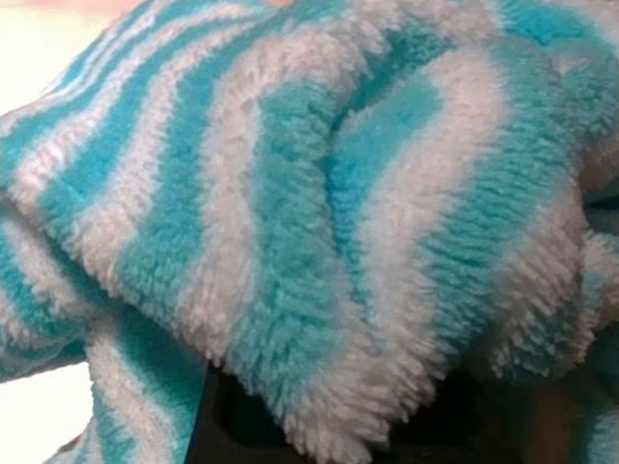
Q1. I want the one farther from the camera, point column 13, row 445 or point column 56, row 30.
a) point column 56, row 30 b) point column 13, row 445
A1. a) point column 56, row 30

Q2. Work out how far point column 31, row 1 is from the camera's viewpoint.
a) 23.9 centimetres b) 115.6 centimetres c) 52.6 centimetres
A2. c) 52.6 centimetres

Q3. Between point column 31, row 1 and point column 56, row 30, how far is it?
a) 1.8 centimetres b) 3.9 centimetres
A3. b) 3.9 centimetres

Q4. Can you measure point column 29, row 29 to point column 58, row 427?
a) 59.2 centimetres b) 29.6 centimetres
A4. b) 29.6 centimetres

Q5. Depth of point column 29, row 29 from the viewer?
a) 24.6 centimetres b) 51.2 centimetres
A5. b) 51.2 centimetres

Q6. Along the viewing direction, how far away is point column 58, row 427?
a) 36.0 centimetres b) 57.2 centimetres c) 90.9 centimetres d) 144.4 centimetres
A6. a) 36.0 centimetres

